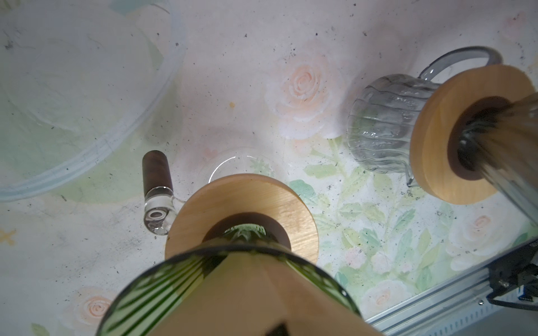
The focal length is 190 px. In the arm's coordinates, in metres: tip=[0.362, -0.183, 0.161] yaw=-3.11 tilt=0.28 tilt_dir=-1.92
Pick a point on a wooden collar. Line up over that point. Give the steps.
Wooden collar: at (241, 197)
Going straight down, the gripper lands at: (247, 178)
Error right in the image ≈ -0.008 m
Error up in the image ≈ 0.026 m (measured in the arm's xy plane; from this camera angle, the point appears below the landing spot)
Image right, in the arm's axes = (cos(yaw), sin(yaw)) = (cos(-3.11), sin(-3.11)) = (-1.000, -0.032)
Image up, in the arm's axes = (-sin(yaw), cos(yaw)) = (0.032, -1.000)
Move = error right * image right + error up * image up = -0.008 * (-1.000, -0.032) + 0.026 * (0.032, -1.000) = (0.009, -0.026) m
Goal = tip + move = (0.362, -0.183) + (0.009, -0.026) = (0.371, -0.209) m
Length of the move = sqrt(0.009^2 + (-0.026)^2) = 0.028 m
Lined up before the move (within 0.02 m)? 0.028 >= 0.02, so no
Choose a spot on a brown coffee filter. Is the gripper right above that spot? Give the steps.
Brown coffee filter: at (247, 290)
Going straight down, the gripper lands at: (247, 178)
Error right in the image ≈ -0.007 m
Error up in the image ≈ 0.024 m (measured in the arm's xy plane; from this camera angle, the point appears below the landing spot)
Image right, in the arm's axes = (cos(yaw), sin(yaw)) = (cos(-3.11), sin(-3.11)) = (-1.000, -0.032)
Image up, in the arm's axes = (-sin(yaw), cos(yaw)) = (0.032, -1.000)
Move = error right * image right + error up * image up = -0.007 * (-1.000, -0.032) + 0.024 * (0.032, -1.000) = (0.008, -0.024) m
Goal = tip + move = (0.362, -0.183) + (0.008, -0.024) = (0.370, -0.207) m
Length of the move = sqrt(0.008^2 + (-0.024)^2) = 0.025 m
Lined up (within 0.02 m)? 0.025 >= 0.02, so no
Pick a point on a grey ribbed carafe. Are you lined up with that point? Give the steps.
Grey ribbed carafe: at (375, 125)
Going straight down, the gripper lands at: (247, 178)
Error right in the image ≈ 0.132 m
Error up in the image ≈ 0.064 m
Image right, in the arm's axes = (cos(yaw), sin(yaw)) = (cos(-3.11), sin(-3.11)) = (-1.000, -0.032)
Image up, in the arm's axes = (-sin(yaw), cos(yaw)) = (0.032, -1.000)
Move = error right * image right + error up * image up = 0.132 * (-1.000, -0.032) + 0.064 * (0.032, -1.000) = (-0.130, -0.068) m
Goal = tip + move = (0.362, -0.183) + (-0.130, -0.068) = (0.232, -0.251) m
Length of the move = sqrt((-0.130)^2 + (-0.068)^2) = 0.147 m
Lined up (within 0.02 m)? 0.147 >= 0.02, so no
